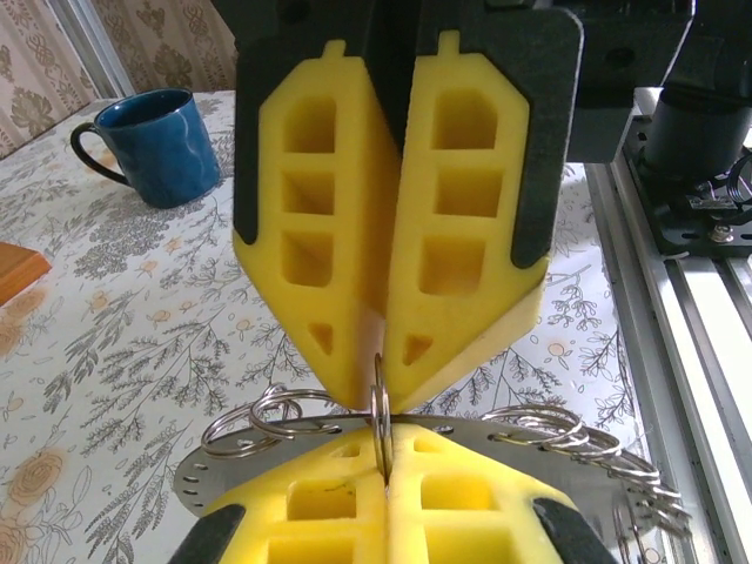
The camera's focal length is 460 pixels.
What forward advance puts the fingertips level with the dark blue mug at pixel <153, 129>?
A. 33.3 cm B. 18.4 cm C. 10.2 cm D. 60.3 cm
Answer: A. 33.3 cm
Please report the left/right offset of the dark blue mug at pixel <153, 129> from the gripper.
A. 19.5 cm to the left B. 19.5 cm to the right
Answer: A. 19.5 cm to the left
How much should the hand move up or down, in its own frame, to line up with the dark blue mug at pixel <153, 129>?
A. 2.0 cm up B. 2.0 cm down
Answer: A. 2.0 cm up
